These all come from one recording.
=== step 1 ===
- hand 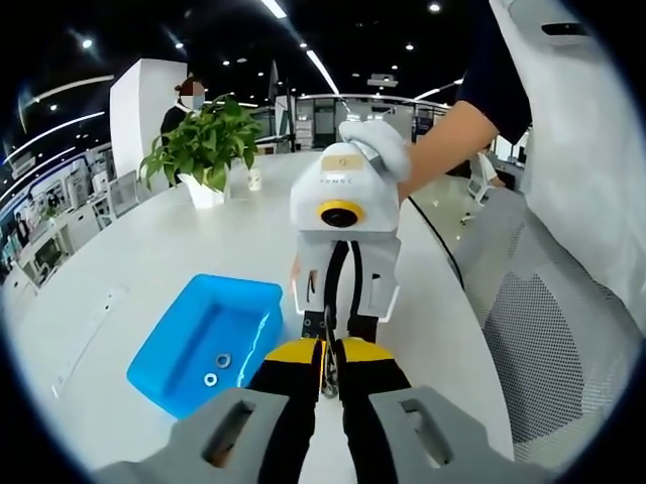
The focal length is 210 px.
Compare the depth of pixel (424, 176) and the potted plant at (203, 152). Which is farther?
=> potted plant at (203, 152)
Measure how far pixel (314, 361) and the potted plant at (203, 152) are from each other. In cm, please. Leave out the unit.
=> 57.7
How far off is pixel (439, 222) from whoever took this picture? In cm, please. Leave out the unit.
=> 223.2
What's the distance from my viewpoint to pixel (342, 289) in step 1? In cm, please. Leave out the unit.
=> 28.8
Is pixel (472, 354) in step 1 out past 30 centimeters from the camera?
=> No.
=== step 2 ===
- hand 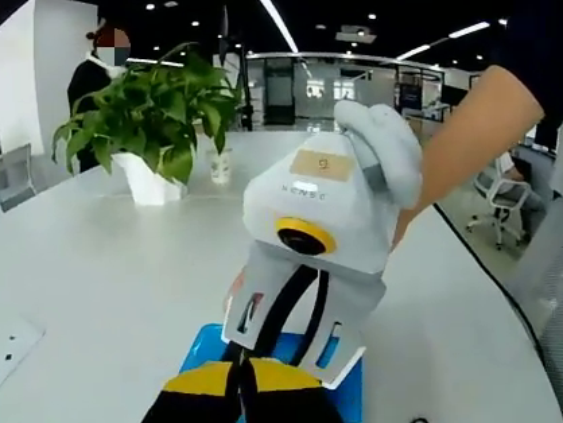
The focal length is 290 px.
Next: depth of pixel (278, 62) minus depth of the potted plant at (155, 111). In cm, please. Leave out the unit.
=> 472.2
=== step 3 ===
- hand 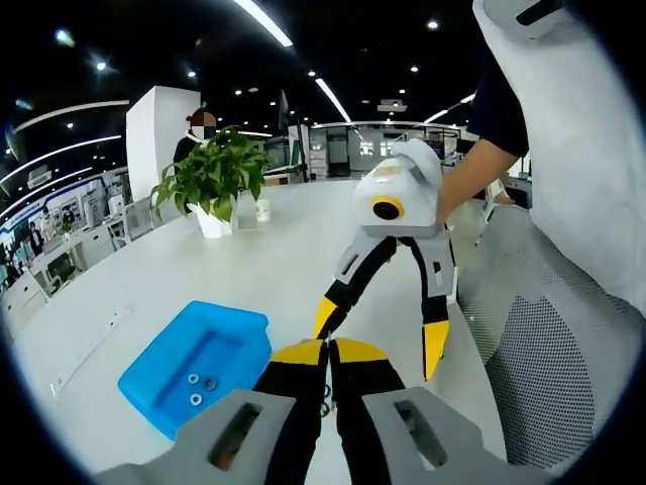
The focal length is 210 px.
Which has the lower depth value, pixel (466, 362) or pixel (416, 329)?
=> pixel (466, 362)
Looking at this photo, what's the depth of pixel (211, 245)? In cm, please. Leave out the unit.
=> 57.8
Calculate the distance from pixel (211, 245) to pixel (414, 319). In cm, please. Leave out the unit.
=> 57.4
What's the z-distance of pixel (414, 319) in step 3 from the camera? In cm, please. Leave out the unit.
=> 25.8
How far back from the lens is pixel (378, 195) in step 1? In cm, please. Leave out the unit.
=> 12.1
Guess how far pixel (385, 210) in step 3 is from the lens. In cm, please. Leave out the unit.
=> 17.1
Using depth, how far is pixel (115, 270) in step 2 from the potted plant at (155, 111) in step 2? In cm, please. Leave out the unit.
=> 28.7
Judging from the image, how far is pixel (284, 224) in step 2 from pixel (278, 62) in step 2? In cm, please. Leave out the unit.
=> 587.5
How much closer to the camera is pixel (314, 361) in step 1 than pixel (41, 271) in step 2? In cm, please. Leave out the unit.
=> 24.1
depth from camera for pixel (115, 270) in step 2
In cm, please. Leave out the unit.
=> 35.1
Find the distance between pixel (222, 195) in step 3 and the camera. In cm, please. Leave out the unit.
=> 53.9
